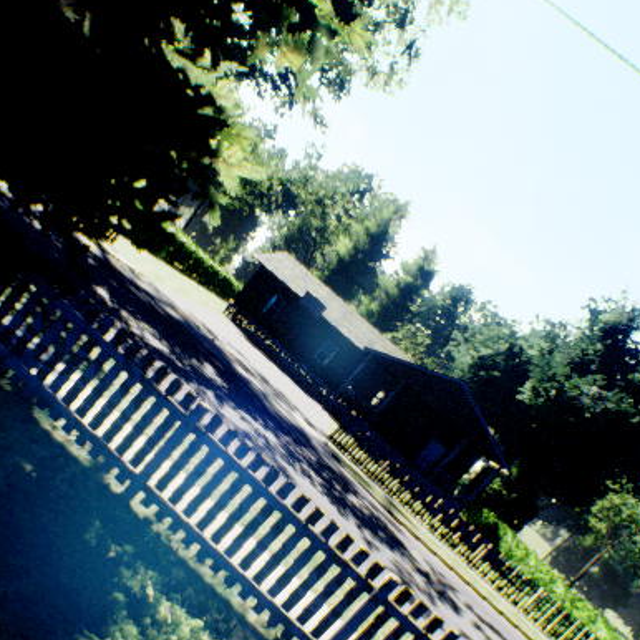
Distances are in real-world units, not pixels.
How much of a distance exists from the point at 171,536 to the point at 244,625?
1.15 metres

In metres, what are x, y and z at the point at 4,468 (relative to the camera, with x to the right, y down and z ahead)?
(-2.63, 1.24, 4.13)

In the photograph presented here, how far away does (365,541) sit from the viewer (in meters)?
11.2

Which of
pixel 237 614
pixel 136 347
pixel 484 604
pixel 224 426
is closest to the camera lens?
pixel 237 614

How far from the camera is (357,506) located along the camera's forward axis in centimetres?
1385

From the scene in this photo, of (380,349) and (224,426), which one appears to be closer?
(224,426)

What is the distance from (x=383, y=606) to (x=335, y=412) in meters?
33.7

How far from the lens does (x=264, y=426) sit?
1374 centimetres

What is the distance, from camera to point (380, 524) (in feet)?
46.3

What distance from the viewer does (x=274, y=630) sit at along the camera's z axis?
4.96m

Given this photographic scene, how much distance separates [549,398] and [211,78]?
3929 centimetres

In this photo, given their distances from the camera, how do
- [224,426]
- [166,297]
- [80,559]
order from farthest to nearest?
[166,297], [224,426], [80,559]

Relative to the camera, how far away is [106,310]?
38.8ft

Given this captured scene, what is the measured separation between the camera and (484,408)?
1857 inches

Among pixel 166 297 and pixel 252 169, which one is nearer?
pixel 252 169

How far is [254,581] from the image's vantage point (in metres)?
4.99

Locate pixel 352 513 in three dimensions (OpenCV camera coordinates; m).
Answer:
(0.79, 4.81, 12.65)

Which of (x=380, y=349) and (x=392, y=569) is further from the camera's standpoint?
(x=380, y=349)

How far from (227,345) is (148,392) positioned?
18459mm

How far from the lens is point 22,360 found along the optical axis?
598 centimetres

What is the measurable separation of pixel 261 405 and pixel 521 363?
124 ft

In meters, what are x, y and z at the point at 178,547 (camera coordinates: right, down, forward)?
(-1.42, 2.28, 4.96)

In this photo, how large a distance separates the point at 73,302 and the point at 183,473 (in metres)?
2.59
